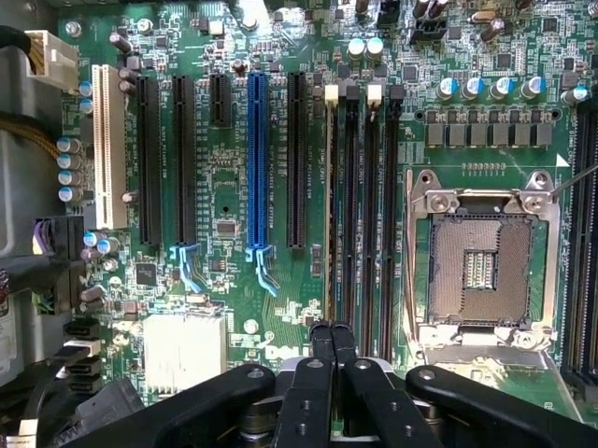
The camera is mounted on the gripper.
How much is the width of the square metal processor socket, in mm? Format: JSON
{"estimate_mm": 49}
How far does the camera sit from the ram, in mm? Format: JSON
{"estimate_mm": 195}
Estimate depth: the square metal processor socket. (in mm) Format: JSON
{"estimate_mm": 190}
